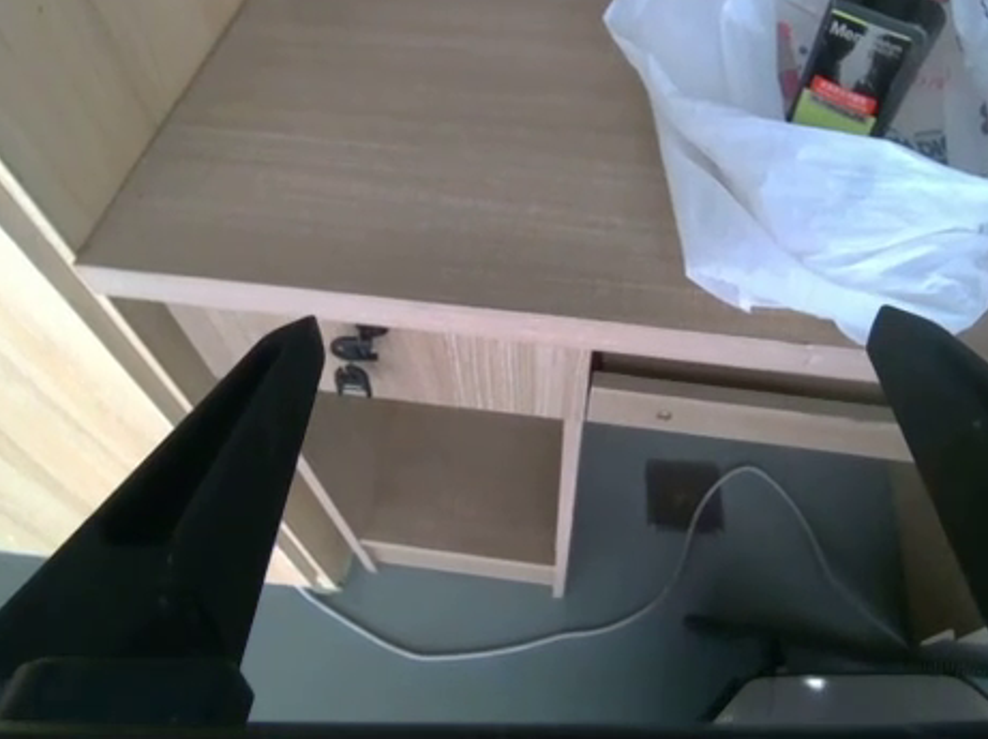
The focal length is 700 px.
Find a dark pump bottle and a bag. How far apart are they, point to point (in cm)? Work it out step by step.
Dark pump bottle: at (881, 22), depth ≈ 36.7 cm
Bag: at (839, 223), depth ≈ 31.4 cm
Offset across the image ≈ 12.8 cm
Depth offset = 36.7 − 31.4 = 5.3 cm
Distance = √(offset across the image² + depth offset²) = √(12.8² + 5.3²) = 13.9 cm
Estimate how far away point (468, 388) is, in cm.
46.2
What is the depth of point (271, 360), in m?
0.110
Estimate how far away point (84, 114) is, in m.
0.380
